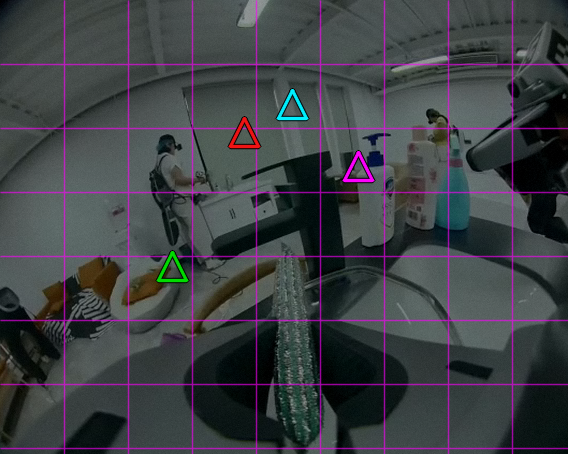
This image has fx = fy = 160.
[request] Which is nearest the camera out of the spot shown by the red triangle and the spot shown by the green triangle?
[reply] Going with the spot shown by the green triangle.
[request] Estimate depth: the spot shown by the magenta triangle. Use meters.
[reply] It's 3.66 meters away.
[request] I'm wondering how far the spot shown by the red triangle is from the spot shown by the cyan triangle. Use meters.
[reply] Best guess: 1.02 meters.
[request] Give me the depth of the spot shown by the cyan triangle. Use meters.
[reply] Its depth is about 2.54 meters.
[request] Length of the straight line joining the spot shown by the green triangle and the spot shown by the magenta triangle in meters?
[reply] 4.15 meters
